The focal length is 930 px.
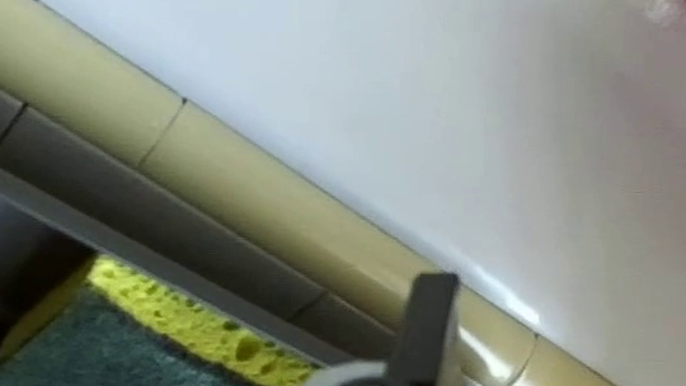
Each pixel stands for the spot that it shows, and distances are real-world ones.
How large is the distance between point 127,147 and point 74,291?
0.227ft

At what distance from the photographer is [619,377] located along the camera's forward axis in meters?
0.358

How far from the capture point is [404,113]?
339 millimetres

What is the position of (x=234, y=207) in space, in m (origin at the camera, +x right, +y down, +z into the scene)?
(-0.034, 0.005, 0.315)

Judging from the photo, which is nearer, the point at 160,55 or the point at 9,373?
the point at 9,373

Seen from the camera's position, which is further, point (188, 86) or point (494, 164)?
point (494, 164)

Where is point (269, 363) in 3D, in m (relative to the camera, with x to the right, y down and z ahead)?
(-0.019, 0.046, 0.259)

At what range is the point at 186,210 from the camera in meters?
0.315

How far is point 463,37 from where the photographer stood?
1.200ft

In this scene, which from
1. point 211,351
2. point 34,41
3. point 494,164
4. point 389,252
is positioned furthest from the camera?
point 494,164

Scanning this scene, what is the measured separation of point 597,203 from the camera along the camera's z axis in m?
0.374

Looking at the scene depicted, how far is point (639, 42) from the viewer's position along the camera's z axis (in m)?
0.408

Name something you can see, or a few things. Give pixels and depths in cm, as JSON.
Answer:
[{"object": "yellow-green sponge", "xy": [141, 358], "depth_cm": 25.3}]

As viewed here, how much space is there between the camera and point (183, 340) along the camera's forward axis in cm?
25.2

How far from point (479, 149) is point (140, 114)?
122mm

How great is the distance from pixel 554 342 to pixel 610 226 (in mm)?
58

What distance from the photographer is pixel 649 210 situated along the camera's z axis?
0.391 metres

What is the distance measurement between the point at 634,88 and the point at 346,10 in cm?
15.1
